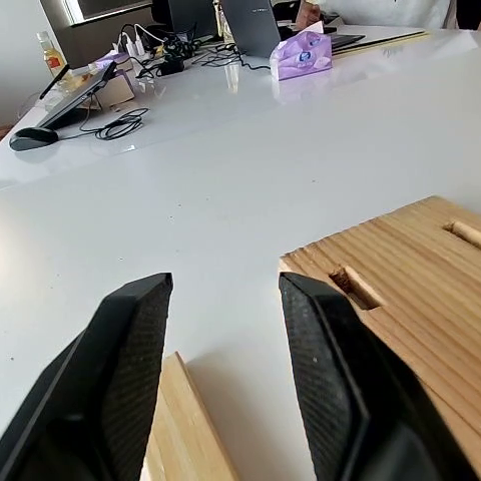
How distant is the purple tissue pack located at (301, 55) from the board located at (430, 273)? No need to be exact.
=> About 630 mm.
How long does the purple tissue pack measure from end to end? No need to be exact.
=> About 126 mm.
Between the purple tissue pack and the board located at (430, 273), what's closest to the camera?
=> The board.
